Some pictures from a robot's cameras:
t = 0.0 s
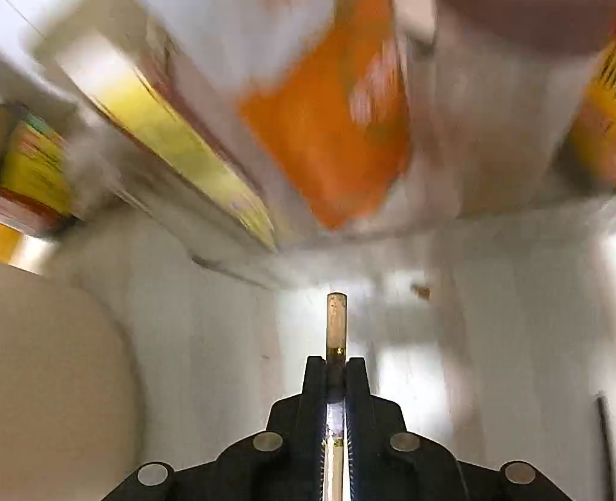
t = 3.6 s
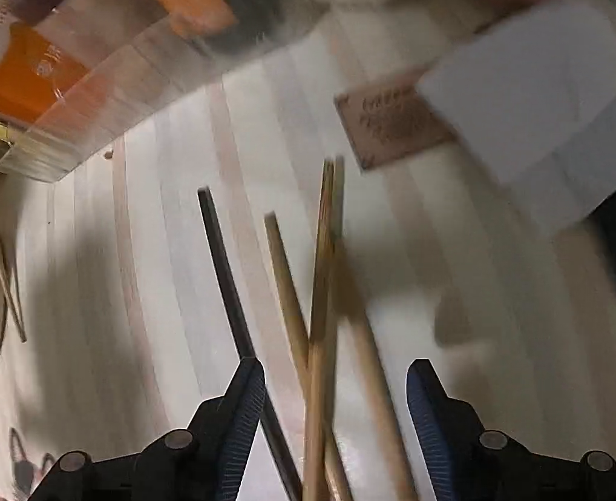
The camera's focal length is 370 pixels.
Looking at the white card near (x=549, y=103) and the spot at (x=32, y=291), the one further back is the spot at (x=32, y=291).
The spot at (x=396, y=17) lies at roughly nineteen centimetres from the camera.
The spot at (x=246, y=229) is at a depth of eighteen centimetres.
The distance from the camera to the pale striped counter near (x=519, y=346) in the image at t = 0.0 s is thirteen centimetres.
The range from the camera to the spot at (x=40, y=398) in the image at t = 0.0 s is eleven centimetres.
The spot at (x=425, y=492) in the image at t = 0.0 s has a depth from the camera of five centimetres.
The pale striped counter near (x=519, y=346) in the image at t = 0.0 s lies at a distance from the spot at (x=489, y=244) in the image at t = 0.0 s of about five centimetres.
